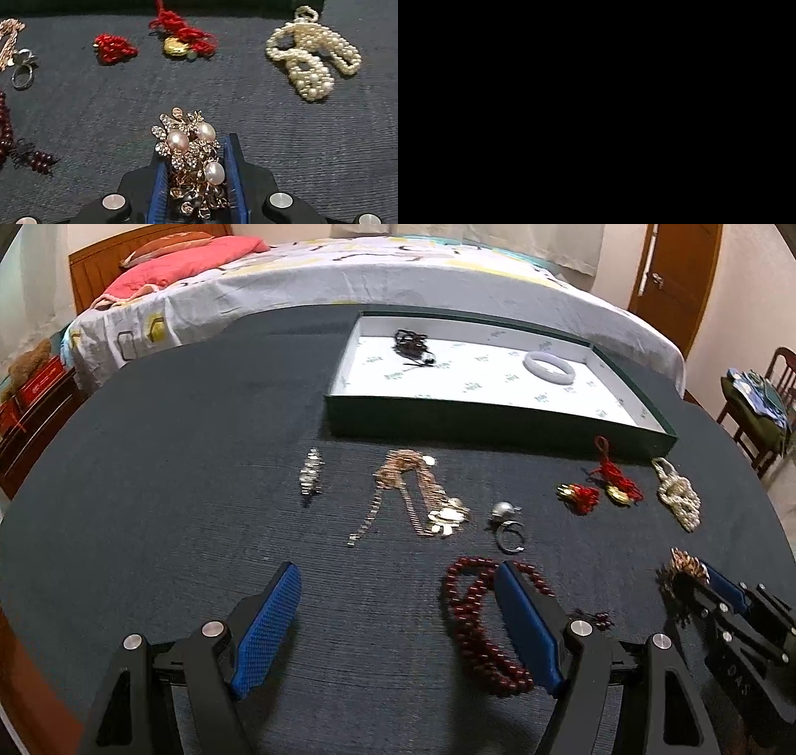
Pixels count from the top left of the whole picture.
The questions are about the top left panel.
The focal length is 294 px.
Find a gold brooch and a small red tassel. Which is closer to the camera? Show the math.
Gold brooch: at (194, 159), depth ≈ 10.9 cm
Small red tassel: at (114, 48), depth ≈ 18.1 cm
Depths: 10.9 < 18.1
Answer: gold brooch
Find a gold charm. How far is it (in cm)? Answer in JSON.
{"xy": [175, 47], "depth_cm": 18.2}
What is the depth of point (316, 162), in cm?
12.7
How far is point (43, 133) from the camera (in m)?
0.15
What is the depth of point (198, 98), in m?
0.16
